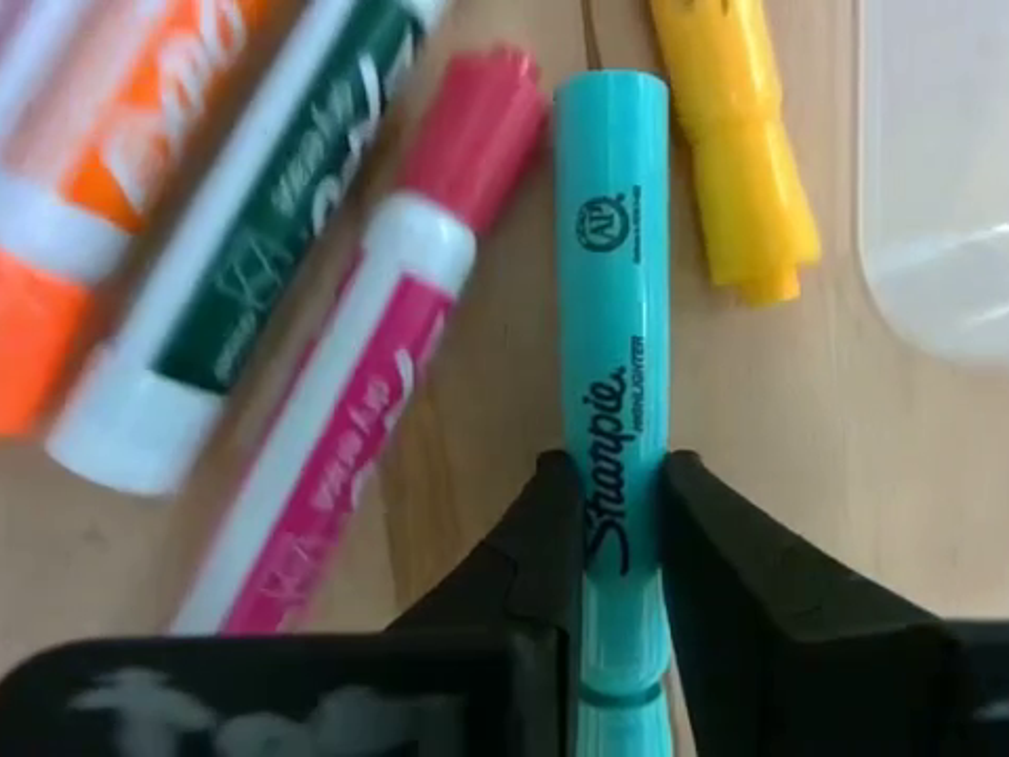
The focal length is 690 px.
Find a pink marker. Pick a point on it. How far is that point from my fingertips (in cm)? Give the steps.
Where the fingertips would meet: at (632, 487), depth ~ 10.9 cm
Pink marker: at (385, 348), depth ~ 9.6 cm
Forward = object depth - fingertip depth = 9.6 - 10.9 = -1.3 cm
Right of the fingertips ~ -3.6 cm
Down from the fingertips ~ -2.2 cm
Straight-line distance = sqrt(forward**2 + right**2 + down**2) = sqrt((-1.3)**2 + (-3.6)**2 + (-2.2)**2) = 4.4 cm
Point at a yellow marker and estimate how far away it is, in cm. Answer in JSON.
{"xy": [732, 148], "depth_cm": 11.4}
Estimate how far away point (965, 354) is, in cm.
13.0
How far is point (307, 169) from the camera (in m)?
0.100
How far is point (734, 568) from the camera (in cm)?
7.0
